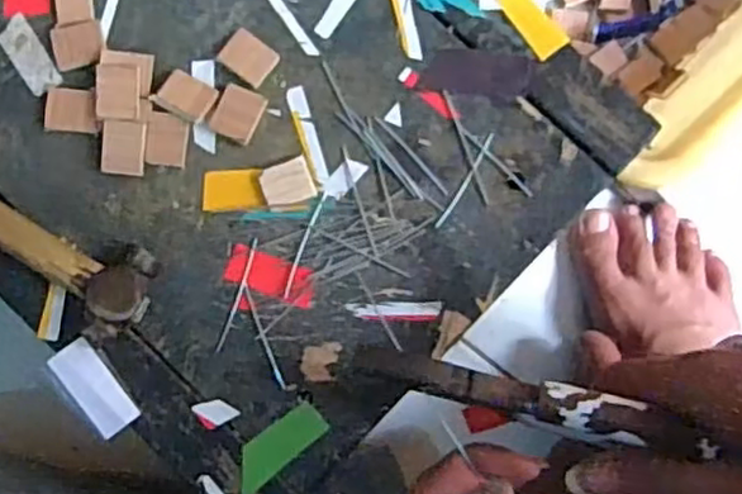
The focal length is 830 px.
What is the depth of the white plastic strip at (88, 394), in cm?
38.4
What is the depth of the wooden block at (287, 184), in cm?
38.6
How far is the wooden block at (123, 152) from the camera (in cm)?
38.7
